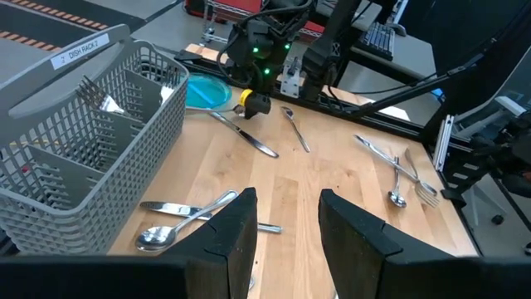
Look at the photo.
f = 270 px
[request] When the spoon at (158,237) is dragged toward the photo's centre, which side of it leads, right or left?
[reply] Right.
[request] If a curtain were drawn across the photo starting from the right edge, would the spoon at (158,237) be hidden before the centre is?
[reply] No.
[request] Answer true or false: in the wrist camera view, the gripper is to the right of the silver knife at (174,208).
[reply] True.
[request] In the camera image, with column numbers increasing rightward, does the silver knife at (174,208) have a smaller or larger column number than the gripper?
[reply] Smaller.
